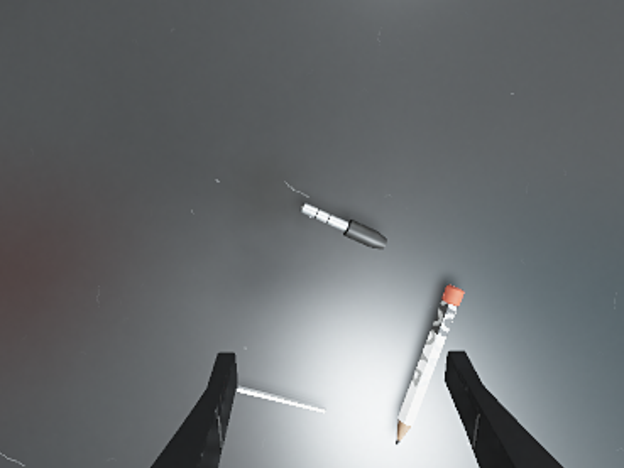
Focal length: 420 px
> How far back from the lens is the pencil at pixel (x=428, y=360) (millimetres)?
~257mm
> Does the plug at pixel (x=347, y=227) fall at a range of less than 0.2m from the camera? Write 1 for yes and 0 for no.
0
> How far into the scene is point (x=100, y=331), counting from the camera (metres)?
~0.245m
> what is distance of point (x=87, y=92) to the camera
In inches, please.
~9.0in
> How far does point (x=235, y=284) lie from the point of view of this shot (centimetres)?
~25.0cm
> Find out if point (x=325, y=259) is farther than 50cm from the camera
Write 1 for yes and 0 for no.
0
